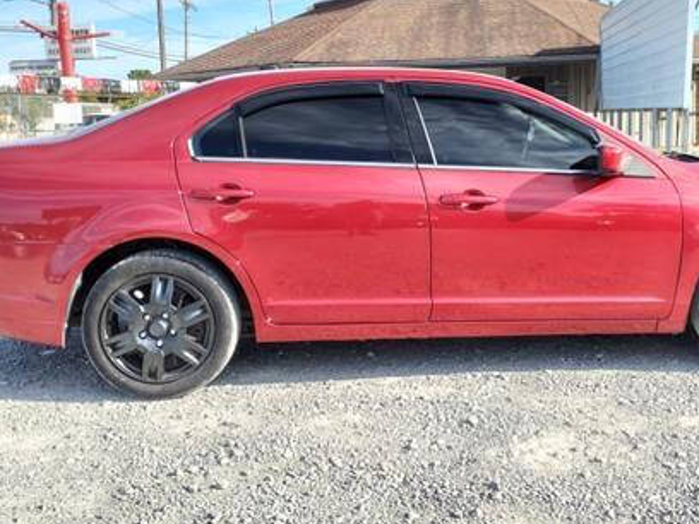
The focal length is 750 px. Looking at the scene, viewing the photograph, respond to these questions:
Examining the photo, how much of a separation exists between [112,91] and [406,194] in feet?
185

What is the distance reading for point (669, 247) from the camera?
12.0ft

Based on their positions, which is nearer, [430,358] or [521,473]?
[521,473]

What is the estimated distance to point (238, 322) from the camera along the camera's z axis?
3848 mm

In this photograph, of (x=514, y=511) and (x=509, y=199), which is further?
(x=509, y=199)

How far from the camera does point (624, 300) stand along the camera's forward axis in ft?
12.3

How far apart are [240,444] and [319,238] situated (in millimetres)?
1025

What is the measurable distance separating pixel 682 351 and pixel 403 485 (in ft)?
6.83

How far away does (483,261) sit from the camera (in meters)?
3.70

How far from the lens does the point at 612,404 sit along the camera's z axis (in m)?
3.43

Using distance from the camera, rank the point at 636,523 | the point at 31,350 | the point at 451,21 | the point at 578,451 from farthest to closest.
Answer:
1. the point at 451,21
2. the point at 31,350
3. the point at 578,451
4. the point at 636,523

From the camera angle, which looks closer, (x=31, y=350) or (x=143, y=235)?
(x=143, y=235)

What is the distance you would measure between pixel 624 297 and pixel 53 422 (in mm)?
2848

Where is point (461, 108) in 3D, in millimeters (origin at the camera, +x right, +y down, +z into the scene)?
(583, -798, 3808)

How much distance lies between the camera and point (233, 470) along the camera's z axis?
10.2ft

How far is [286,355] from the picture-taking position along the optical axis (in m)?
4.43

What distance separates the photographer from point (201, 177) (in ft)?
12.3

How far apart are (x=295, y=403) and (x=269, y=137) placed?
52.1 inches

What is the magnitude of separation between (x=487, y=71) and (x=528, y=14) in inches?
106

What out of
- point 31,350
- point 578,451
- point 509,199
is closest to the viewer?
point 578,451

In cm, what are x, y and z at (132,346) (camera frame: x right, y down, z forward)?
(-105, 41, 382)

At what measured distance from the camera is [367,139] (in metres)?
3.79

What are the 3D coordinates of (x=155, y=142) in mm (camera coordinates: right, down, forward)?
(-962, -598, 3809)
